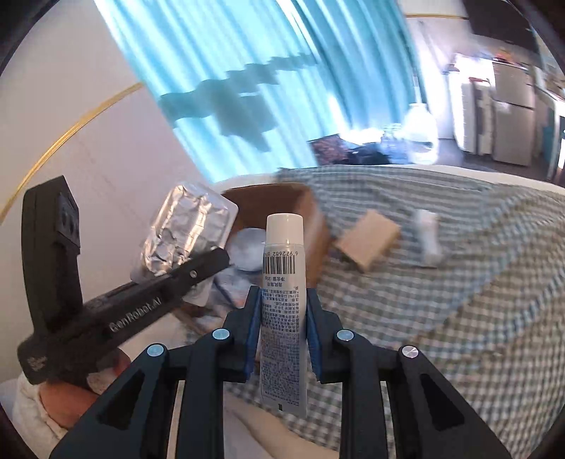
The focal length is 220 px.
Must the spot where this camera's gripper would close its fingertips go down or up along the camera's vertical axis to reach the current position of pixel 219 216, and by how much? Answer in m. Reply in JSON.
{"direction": "up", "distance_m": 0.053}

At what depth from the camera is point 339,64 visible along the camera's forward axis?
1.474m

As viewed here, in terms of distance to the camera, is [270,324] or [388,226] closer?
[270,324]

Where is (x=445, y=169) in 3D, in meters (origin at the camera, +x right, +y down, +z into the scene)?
(0.378, -0.157, 0.384)

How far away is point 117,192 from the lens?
57.9cm

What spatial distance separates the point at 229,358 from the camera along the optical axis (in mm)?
69

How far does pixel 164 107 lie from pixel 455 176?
108.3 cm

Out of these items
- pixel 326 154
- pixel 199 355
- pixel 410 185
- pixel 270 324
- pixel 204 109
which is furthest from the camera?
pixel 326 154

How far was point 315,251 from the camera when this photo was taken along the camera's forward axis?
0.368 meters

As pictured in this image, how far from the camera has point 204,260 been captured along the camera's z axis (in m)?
0.158

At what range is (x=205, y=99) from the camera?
0.825 metres

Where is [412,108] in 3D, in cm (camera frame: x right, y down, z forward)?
(89.9, -88.7, 111.7)

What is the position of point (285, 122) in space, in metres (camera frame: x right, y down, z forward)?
(0.013, -0.741, 1.277)

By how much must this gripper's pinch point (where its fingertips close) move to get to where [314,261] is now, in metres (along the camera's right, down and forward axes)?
(0.054, 0.006, 0.248)

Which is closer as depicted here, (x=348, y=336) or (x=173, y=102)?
(x=348, y=336)

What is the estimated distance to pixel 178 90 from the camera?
72.8cm

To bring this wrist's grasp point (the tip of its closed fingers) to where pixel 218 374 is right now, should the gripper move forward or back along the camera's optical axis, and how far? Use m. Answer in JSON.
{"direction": "back", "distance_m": 0.070}

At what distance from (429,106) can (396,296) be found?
1.910 meters

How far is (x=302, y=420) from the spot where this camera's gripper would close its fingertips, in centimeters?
24.6

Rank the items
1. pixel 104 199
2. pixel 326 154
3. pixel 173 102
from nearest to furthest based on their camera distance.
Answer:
1. pixel 104 199
2. pixel 173 102
3. pixel 326 154

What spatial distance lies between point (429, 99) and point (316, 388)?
2083 millimetres

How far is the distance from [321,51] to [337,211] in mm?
1901

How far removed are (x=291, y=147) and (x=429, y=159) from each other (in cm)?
100.9

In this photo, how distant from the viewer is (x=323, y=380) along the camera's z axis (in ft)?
0.214

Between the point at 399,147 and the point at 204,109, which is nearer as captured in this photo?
the point at 204,109

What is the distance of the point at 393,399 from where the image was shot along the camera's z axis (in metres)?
0.054

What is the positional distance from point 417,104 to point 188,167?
4.913 ft
